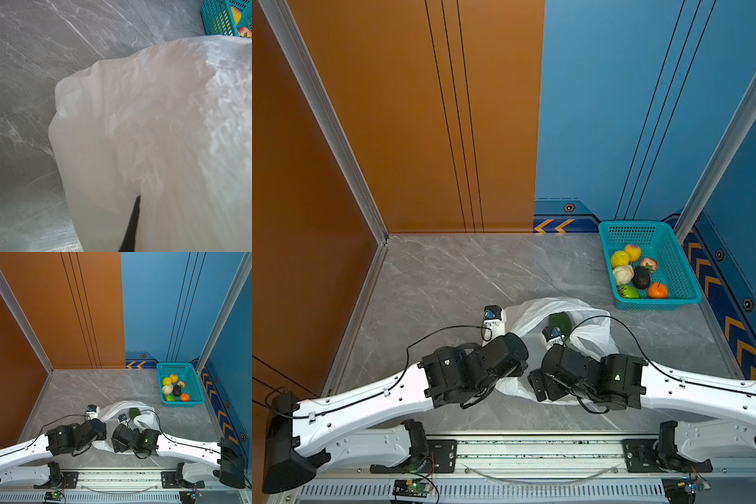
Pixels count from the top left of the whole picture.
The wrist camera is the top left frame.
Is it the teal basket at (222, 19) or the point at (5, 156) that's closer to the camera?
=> The point at (5, 156).
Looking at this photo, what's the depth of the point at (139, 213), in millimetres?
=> 76 mm.
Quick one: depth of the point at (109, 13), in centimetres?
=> 36.8 cm.
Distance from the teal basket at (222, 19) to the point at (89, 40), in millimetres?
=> 372 mm.
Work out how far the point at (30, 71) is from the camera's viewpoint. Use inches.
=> 11.4 in.
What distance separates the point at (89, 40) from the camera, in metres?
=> 0.336 m.
